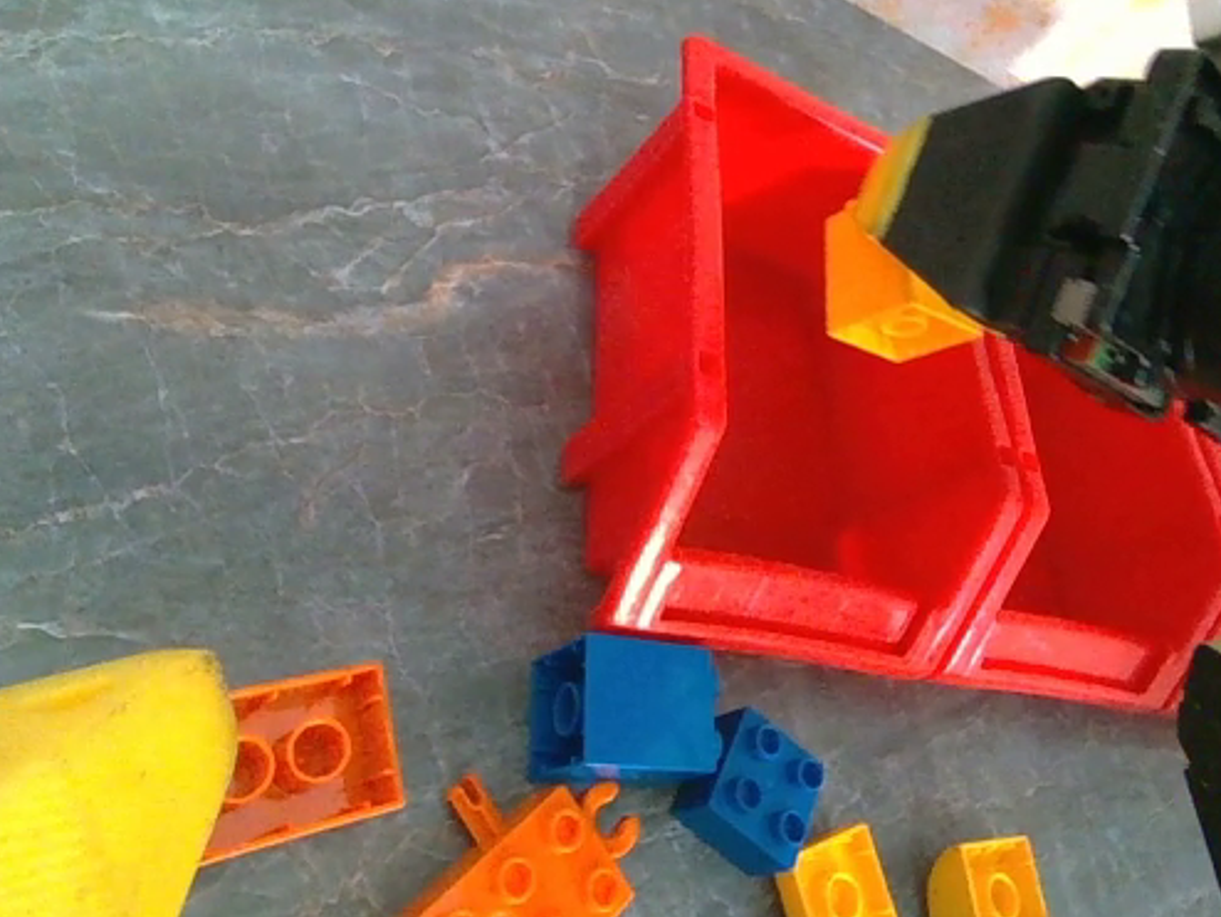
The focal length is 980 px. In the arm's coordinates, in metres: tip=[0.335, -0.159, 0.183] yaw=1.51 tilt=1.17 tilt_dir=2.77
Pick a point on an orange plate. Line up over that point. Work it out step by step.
Orange plate: at (307, 757)
Where the gripper would land: (241, 872)
Offset right in the picture ≈ 0.005 m
Offset up in the picture ≈ 0.021 m
Picture right, in the arm's axes = (cos(yaw), sin(yaw)) = (cos(1.51), sin(1.51)) = (0.061, 0.998)
Picture up, in the arm's axes = (-sin(yaw), cos(yaw)) = (-0.998, 0.061)
Move = offset right × picture right + offset up × picture up = 0.005 × (0.061, 0.998) + 0.021 × (-0.998, 0.061) = (-0.021, 0.006) m
Target = tip + move = (0.335, -0.159) + (-0.021, 0.006) = (0.314, -0.153) m
Distance to move = √((-0.021)² + 0.006²) = 0.022 m
Lined up to begin with (within 0.02 m)? 0.022 ≥ 0.02, so no
